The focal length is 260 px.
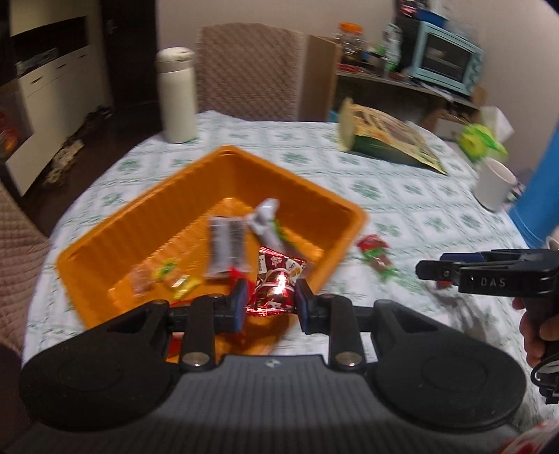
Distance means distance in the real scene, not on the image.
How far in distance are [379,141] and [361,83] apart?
1.021 metres

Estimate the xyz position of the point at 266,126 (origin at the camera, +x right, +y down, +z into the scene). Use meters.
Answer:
(-0.014, -0.203, 0.539)

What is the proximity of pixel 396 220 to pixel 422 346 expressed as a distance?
33.9 cm

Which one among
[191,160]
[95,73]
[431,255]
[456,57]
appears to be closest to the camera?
[431,255]

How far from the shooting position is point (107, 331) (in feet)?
0.214

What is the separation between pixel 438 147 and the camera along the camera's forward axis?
56.9 centimetres

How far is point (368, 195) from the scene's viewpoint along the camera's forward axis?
1.301ft

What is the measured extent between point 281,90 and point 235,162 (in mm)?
844

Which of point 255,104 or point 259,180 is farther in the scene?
point 255,104

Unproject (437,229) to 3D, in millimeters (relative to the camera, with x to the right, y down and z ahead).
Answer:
(260, 14, 353)

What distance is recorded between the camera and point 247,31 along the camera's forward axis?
0.850 m

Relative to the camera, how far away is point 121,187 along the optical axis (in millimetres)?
373

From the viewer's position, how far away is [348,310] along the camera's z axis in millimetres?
88

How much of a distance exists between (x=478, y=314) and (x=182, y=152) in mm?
544

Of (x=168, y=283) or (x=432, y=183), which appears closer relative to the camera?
(x=168, y=283)

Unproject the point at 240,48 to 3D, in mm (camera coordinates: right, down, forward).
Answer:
(-129, -704, 889)

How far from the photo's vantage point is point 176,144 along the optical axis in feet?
1.547

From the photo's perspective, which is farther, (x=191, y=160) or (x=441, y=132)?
(x=441, y=132)

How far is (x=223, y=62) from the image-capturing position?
917 millimetres

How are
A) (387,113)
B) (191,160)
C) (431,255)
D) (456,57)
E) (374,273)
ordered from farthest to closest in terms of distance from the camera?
(387,113) → (456,57) → (191,160) → (431,255) → (374,273)

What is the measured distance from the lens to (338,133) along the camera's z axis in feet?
1.784

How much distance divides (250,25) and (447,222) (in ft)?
3.271

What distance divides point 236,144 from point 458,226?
16.88 inches
